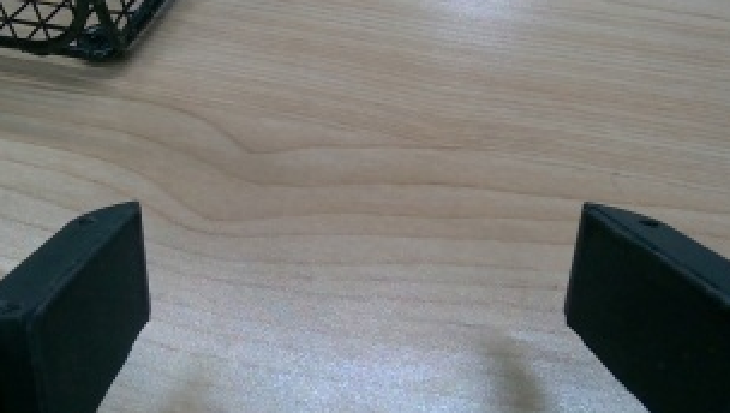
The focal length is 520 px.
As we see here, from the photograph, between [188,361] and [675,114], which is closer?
[188,361]

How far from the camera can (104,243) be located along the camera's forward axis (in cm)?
7.3

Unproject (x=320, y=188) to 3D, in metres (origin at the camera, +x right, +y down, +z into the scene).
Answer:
(-0.013, -0.005, 0.143)

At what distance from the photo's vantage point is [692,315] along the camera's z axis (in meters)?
0.07

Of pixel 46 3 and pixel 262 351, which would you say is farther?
pixel 46 3

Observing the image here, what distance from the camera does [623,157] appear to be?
0.515 feet

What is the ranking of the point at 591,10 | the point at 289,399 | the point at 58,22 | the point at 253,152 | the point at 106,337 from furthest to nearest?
1. the point at 591,10
2. the point at 58,22
3. the point at 253,152
4. the point at 289,399
5. the point at 106,337

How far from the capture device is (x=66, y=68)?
0.546 feet

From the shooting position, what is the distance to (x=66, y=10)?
0.18m

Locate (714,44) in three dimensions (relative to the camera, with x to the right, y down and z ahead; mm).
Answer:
(120, -56, 191)

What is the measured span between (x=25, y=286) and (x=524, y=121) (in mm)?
141

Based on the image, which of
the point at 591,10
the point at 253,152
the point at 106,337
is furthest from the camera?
the point at 591,10

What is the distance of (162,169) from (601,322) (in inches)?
4.49

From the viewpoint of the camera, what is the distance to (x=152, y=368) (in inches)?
4.33

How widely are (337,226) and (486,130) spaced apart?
57 mm

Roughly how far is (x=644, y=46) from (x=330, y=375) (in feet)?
0.52

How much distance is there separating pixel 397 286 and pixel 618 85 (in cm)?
10.6

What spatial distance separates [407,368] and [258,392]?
0.03m

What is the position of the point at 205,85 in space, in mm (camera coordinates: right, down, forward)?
(-52, -40, 165)

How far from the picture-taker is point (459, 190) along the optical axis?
0.15m

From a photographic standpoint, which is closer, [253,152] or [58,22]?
[253,152]

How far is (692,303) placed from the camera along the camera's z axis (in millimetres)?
72

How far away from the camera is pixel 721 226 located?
145 mm
